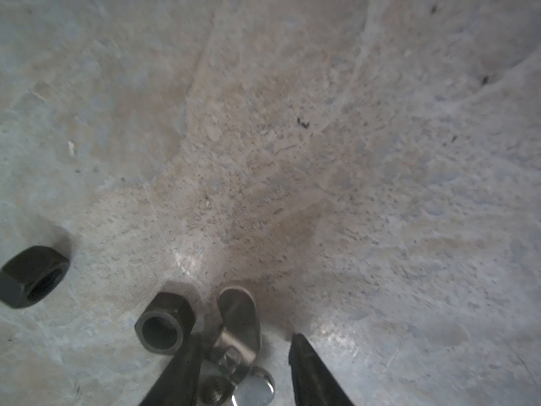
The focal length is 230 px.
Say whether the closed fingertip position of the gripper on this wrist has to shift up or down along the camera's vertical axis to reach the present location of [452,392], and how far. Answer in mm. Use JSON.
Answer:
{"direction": "down", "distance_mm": 23}

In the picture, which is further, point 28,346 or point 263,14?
point 28,346

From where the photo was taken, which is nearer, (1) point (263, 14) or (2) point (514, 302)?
(1) point (263, 14)

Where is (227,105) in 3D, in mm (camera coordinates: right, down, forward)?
(-15, -31, 79)

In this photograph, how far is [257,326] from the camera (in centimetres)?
9.4

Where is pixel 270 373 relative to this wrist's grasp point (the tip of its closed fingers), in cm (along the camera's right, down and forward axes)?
(1.0, 1.8, 1.1)

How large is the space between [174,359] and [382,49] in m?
0.115

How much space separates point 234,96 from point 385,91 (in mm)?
50

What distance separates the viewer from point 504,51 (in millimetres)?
80

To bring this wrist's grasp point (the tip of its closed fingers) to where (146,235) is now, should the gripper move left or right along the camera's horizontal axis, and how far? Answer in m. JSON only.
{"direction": "left", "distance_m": 0.040}

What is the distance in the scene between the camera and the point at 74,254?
88 millimetres

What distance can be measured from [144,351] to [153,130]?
9.3 cm

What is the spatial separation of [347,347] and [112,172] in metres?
0.119

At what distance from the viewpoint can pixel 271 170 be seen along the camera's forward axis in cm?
8.4

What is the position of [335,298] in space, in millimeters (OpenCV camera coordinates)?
(26, 37, 95)

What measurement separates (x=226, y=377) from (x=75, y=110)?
0.116 meters

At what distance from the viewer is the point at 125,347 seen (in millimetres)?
98

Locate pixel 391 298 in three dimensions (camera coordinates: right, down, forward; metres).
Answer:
(0.048, 0.036, 0.096)

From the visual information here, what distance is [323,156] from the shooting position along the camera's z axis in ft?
0.275

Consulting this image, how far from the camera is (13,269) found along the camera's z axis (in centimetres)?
7.0

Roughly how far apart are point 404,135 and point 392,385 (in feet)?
0.330

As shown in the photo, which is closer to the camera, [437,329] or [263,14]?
[263,14]

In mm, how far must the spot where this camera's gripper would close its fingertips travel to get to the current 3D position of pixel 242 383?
19

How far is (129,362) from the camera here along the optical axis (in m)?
0.099

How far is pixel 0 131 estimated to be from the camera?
0.077 metres
